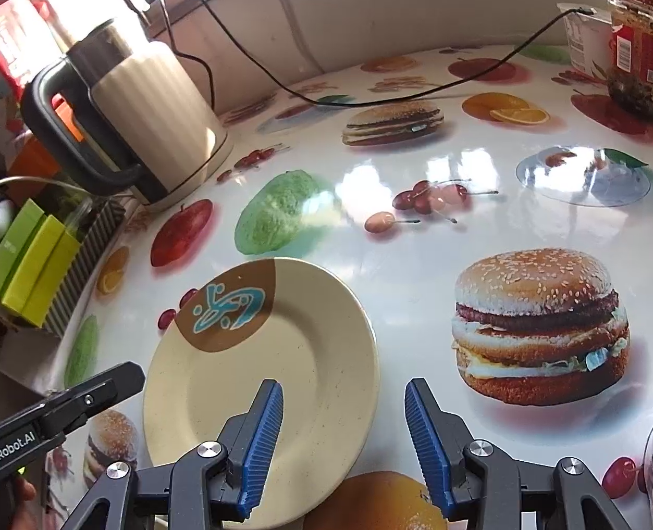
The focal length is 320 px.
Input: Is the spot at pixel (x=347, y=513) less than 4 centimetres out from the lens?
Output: Nope.
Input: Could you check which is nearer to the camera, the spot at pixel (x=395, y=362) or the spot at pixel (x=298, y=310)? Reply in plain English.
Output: That would be the spot at pixel (x=395, y=362).
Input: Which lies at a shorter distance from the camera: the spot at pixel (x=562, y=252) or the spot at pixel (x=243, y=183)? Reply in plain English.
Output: the spot at pixel (x=562, y=252)
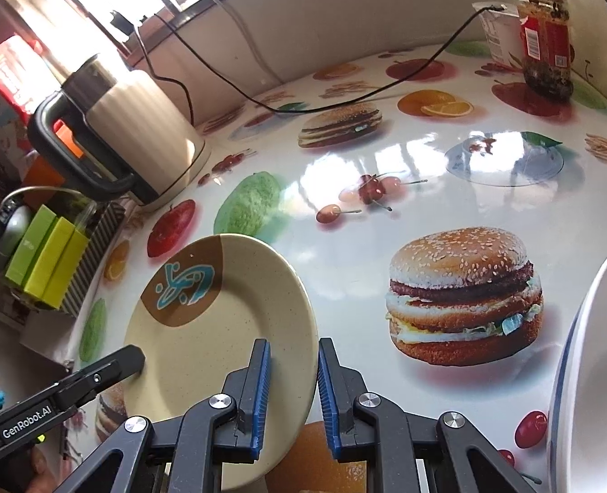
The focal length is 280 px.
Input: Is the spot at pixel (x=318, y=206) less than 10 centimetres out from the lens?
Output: Nope.
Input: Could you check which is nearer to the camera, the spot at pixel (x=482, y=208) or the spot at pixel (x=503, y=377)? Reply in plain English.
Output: That would be the spot at pixel (x=503, y=377).
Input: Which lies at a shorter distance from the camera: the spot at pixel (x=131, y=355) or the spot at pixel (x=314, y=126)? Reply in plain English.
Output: the spot at pixel (x=131, y=355)
